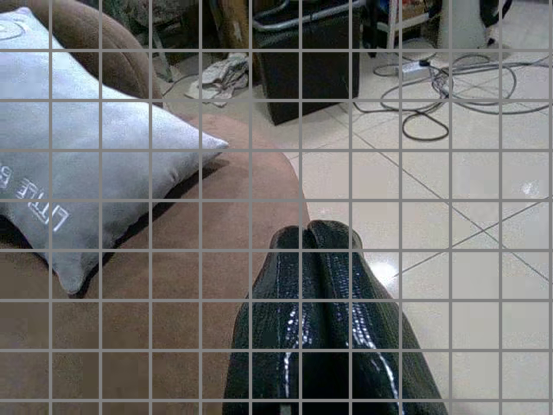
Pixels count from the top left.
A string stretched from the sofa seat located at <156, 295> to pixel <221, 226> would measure 11 centimeters.
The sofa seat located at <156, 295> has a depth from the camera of 38 centimeters.
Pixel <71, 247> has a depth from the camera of 39 centimeters.
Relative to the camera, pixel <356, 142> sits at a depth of 122 centimeters.
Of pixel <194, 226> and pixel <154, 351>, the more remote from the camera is pixel <194, 226>.
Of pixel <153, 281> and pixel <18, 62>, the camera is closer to pixel <153, 281>.
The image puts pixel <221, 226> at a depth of 45 centimeters.
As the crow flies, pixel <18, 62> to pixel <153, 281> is 36 centimeters.
